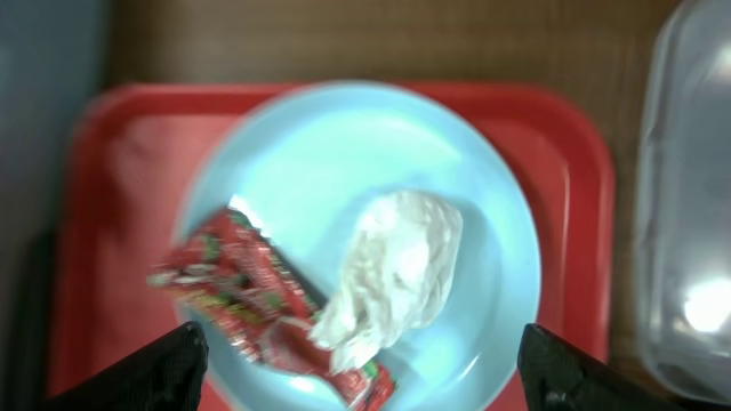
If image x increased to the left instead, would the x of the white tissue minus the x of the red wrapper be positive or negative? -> Negative.
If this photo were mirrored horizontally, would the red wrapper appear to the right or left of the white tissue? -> Right.
